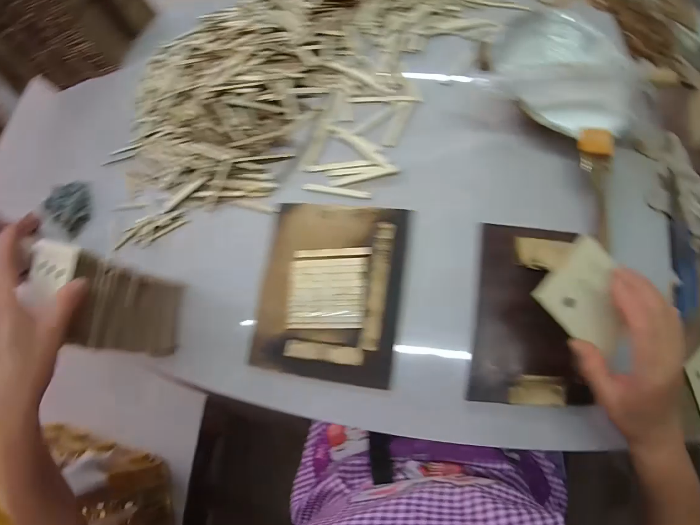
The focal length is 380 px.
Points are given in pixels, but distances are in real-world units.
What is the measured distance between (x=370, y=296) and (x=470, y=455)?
0.762 ft

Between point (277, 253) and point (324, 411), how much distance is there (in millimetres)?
184

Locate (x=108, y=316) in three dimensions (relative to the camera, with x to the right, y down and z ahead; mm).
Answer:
(-240, 56, 320)

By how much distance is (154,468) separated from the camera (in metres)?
0.579

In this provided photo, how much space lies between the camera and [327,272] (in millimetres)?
412

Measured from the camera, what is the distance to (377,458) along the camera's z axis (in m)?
0.391

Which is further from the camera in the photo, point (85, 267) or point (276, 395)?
point (276, 395)

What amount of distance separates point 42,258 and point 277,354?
0.271 meters

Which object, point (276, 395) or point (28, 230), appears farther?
point (28, 230)

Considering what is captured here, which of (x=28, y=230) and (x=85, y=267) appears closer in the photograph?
(x=85, y=267)

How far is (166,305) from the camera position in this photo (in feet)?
1.327

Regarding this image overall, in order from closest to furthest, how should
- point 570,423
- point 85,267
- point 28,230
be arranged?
1. point 85,267
2. point 570,423
3. point 28,230

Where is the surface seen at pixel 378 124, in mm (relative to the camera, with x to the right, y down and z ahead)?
(37, -174, 458)

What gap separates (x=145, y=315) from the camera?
376mm

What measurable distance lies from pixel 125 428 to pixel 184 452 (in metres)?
0.165

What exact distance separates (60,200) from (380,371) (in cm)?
61.4

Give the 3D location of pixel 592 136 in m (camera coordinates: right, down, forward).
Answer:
(0.266, -0.135, 0.335)

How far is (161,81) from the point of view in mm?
539

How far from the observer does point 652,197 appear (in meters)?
0.371

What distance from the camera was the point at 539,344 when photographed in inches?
13.38

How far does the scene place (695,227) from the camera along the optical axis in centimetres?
33.2

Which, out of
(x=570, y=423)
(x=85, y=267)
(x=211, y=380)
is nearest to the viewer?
(x=85, y=267)

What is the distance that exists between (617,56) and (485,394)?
0.470 metres
